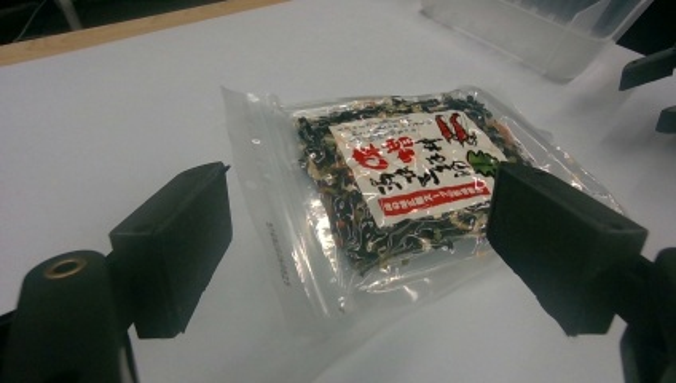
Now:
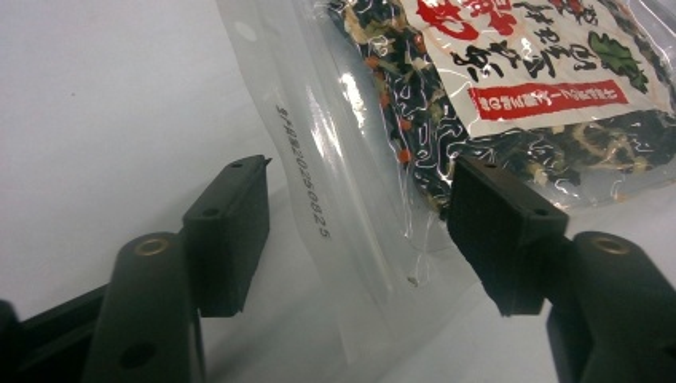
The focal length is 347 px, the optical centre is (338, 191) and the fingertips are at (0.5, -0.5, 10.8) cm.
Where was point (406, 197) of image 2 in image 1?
[340, 265]
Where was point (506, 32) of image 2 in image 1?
[407, 161]
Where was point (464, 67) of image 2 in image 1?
[377, 187]
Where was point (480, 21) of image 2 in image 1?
[392, 156]
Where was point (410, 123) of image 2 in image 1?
[343, 223]
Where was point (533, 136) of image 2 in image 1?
[419, 222]
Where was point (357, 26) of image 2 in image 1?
[315, 170]
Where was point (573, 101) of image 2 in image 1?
[448, 198]
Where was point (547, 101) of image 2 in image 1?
[430, 200]
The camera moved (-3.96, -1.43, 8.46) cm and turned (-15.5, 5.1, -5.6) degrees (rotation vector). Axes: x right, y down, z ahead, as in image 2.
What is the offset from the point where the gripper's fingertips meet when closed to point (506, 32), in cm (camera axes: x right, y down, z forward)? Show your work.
In image 1: (407, 161)
Lens distortion: small
With the camera's turn undone = (407, 161) rotated by (15.5, -5.1, 5.6) degrees = (386, 69)
Disparity in x = 386 - 506 = -120 px
Pixels from centre = 386 - 338 = 48 px
Depth = (focal length × move right - pixels from centre × move ahead) / disparity = (347 × (-3.96) - 48 × 8.46) / (-120) = (-1374.12 - 406.08) / (-120) = -1780.2 / (-120) = 14.8 cm
Right of the camera = (x - centre x) × depth / focal length = (506 - 338) × 14.8 / 347 = 7.2 cm
Down from the camera = (y - centre y) × depth / focal length = (32 - 191) × 14.8 / 347 = -6.8 cm
Offset = (right, down, depth) - fingertips = (7.2, -6.8, 14.8) - (0.5, -0.5, 10.8) = (6.7, -6.3, 4.0) cm
If I closed now, would that point be between the fingertips? no
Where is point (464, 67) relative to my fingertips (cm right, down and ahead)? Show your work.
In image 1: (377, 187)
Lens distortion: small
With the camera's turn undone = (377, 187) rotated by (15.5, -5.1, 5.6) degrees = (352, 93)
Disparity in x = 352 - 464 = -112 px
Pixels from centre = 352 - 338 = 14 px
Depth = (focal length × move right - pixels from centre × move ahead) / disparity = (347 × (-3.96) - 14 × 8.46) / (-112) = (-1374.12 - 118.44) / (-112) = -1492.56 / (-112) = 13.3 cm
Right of the camera = (x - centre x) × depth / focal length = (464 - 338) × 13.3 / 347 = 4.8 cm
Down from the camera = (y - centre y) × depth / focal length = (67 - 191) × 13.3 / 347 = -4.8 cm
Offset = (right, down, depth) - fingertips = (4.8, -4.8, 13.3) - (0.5, -0.5, 10.8) = (4.3, -4.3, 2.5) cm
If I closed now, would that point be between the fingertips? no
